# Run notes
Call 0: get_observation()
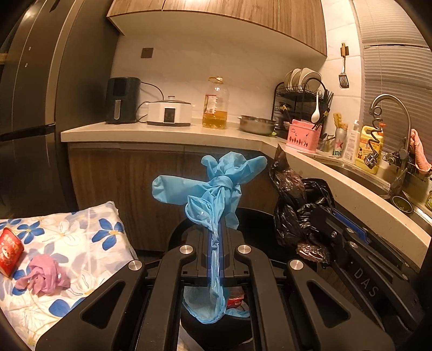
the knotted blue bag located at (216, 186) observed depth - 4.9 inches
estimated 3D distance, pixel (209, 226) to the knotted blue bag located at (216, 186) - 1.3 inches
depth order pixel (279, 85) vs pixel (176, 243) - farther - pixel (279, 85)
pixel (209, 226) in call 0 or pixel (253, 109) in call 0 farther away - pixel (253, 109) in call 0
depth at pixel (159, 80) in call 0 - 39.9 inches
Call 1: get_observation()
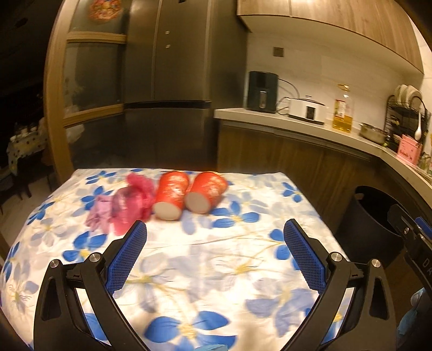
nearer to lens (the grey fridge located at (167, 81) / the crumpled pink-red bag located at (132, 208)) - the crumpled pink-red bag
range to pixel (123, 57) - 35.5 inches
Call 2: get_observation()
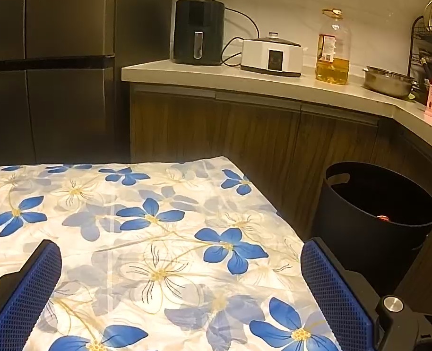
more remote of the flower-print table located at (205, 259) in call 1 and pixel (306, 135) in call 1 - pixel (306, 135) in call 1
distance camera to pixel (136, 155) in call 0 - 26.2 inches
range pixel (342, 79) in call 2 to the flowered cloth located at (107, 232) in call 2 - 46.5 inches
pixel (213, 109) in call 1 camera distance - 34.9 inches
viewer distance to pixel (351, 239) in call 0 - 2.9 inches
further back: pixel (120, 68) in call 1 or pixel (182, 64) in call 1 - pixel (120, 68) in call 1
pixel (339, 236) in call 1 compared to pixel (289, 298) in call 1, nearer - pixel (289, 298) in call 1
